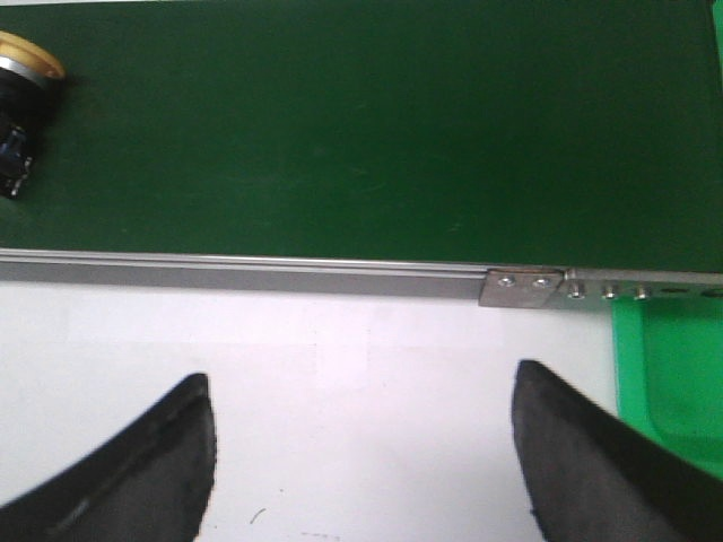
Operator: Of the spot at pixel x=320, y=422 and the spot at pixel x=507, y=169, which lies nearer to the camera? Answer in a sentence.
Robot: When the spot at pixel x=320, y=422 and the spot at pixel x=507, y=169 are compared by distance to the camera, the closer is the spot at pixel x=507, y=169.
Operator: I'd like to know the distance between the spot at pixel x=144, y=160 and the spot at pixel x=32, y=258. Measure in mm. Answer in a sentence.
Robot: A string stretched from the spot at pixel x=144, y=160 to the spot at pixel x=32, y=258 would measure 78 millimetres.
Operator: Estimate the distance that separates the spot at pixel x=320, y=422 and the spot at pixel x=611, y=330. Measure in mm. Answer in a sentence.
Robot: distance from the spot at pixel x=320, y=422 to the spot at pixel x=611, y=330 is roughly 162 millimetres
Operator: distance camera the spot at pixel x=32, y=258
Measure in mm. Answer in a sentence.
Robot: In camera coordinates, the spot at pixel x=32, y=258 has a depth of 295 millimetres.
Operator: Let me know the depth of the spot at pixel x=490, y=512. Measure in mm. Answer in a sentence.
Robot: The spot at pixel x=490, y=512 appears at a camera distance of 289 millimetres.
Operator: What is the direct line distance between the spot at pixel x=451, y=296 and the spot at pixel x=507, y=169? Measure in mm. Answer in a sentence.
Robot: The real-world distance between the spot at pixel x=451, y=296 and the spot at pixel x=507, y=169 is approximately 85 millimetres.
